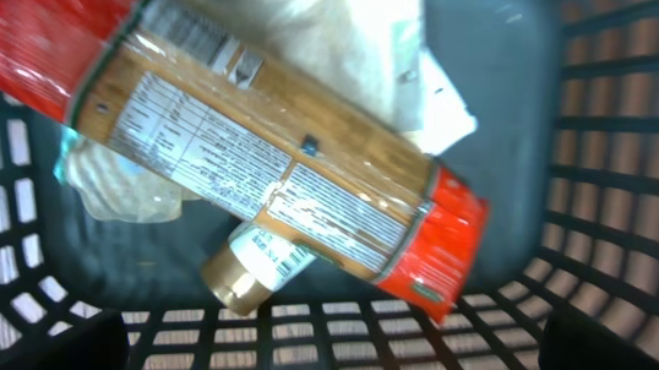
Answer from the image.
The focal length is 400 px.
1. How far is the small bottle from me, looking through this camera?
Approx. 9.4 in.
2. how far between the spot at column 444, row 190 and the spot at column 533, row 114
Approx. 5.2 in.
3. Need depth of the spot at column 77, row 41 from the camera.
Approx. 6.9 in.
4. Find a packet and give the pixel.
column 266, row 156
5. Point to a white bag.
column 338, row 27
